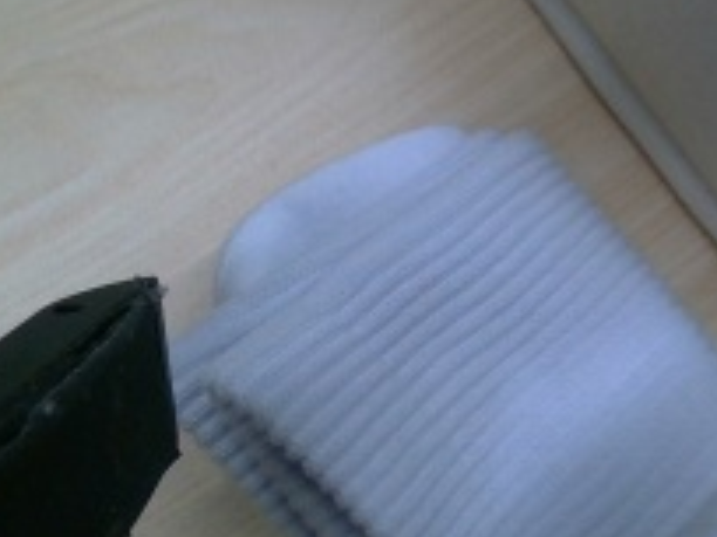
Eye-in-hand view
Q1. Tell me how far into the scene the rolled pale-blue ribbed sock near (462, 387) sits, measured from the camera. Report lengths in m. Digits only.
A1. 0.130

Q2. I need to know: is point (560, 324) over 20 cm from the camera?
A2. No.

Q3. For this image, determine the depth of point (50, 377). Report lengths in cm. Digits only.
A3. 7.6

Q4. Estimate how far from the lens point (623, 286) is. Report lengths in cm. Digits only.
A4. 13.9

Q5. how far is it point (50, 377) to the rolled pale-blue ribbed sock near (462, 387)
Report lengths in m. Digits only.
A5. 0.072

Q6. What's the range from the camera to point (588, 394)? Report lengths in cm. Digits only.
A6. 13.1

